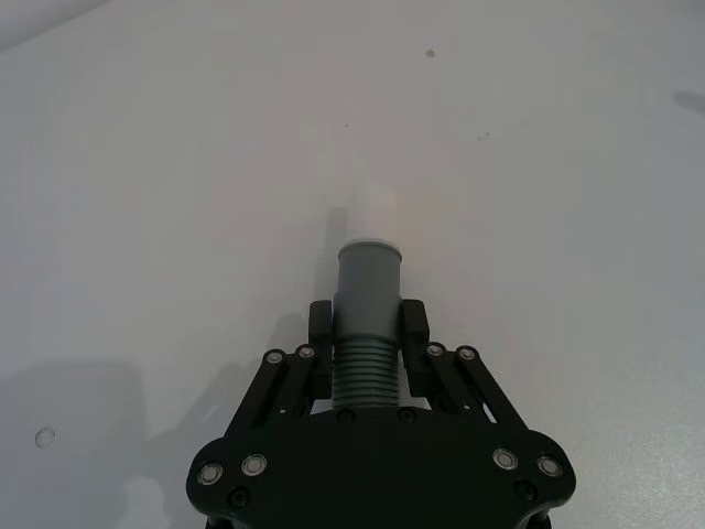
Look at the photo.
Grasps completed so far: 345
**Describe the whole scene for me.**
A black two-fingered gripper reaches in from the bottom of the view, with a grey cylindrical piece that has a ridged lower part between its fingers. Behind it is a plain, pale surface with a few small dark marks and a faint ring-shaped mark. Soft shadows fall across the left side.

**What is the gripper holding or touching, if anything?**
A grey cylinder with a ridged section

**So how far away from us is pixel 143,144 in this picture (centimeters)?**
About 24.6 cm.

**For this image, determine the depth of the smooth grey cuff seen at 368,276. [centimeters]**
About 16.8 cm.

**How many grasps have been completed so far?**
So far, 345 grasps have been completed.

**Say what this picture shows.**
The picture shows a black robotic gripper with a grey, partly ribbed tube between its fingers, against a plain pale surface.

